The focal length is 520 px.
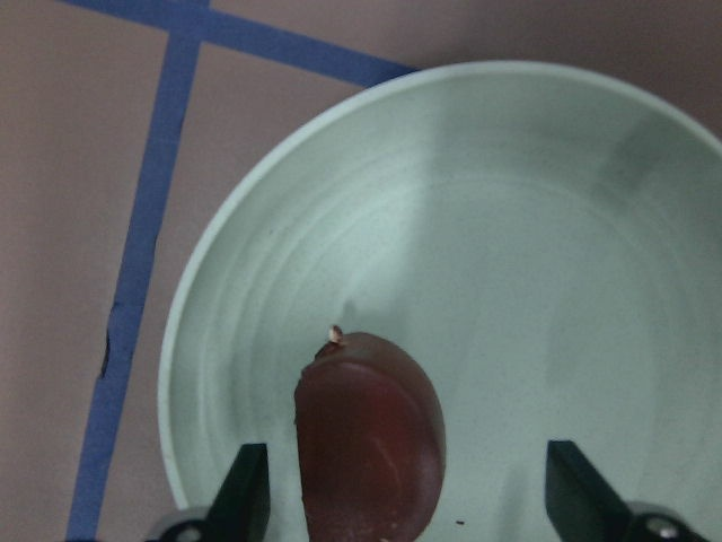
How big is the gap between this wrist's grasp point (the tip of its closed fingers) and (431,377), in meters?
0.029

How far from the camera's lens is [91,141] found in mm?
163

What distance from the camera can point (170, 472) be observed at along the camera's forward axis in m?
0.152

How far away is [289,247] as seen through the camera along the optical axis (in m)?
0.162

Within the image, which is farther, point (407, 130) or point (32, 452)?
point (32, 452)

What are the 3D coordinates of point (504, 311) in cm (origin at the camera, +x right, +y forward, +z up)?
(4.6, 17.4, -1.4)

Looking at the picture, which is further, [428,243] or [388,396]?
[428,243]

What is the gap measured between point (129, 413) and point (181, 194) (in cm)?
7.6

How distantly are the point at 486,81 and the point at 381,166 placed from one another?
0.038 meters

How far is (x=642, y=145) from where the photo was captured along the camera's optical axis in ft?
0.509

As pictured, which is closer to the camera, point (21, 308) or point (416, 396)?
point (416, 396)

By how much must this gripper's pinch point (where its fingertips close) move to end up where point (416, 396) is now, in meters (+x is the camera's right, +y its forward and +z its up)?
(0.002, -0.018, 0.024)

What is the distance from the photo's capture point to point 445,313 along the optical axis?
17.3 centimetres

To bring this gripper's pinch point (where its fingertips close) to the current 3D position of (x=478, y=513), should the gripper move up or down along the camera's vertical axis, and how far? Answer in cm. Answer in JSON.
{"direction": "down", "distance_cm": 2.8}

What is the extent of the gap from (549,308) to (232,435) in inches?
4.41

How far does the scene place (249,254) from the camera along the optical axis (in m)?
0.155

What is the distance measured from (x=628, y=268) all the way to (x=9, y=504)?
0.741 feet

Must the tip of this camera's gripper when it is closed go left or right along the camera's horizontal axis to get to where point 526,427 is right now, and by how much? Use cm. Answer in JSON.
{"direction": "right", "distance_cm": 4.4}

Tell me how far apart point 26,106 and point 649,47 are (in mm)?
197

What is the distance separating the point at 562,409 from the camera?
18.1cm

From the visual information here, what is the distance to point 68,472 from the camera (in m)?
0.178

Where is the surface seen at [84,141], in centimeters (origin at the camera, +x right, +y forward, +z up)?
(-8.8, 16.3, 4.0)

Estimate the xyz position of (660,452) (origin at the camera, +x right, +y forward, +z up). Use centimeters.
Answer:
(10.4, 18.3, -6.4)

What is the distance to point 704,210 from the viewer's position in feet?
0.527

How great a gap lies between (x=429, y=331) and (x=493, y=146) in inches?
2.47
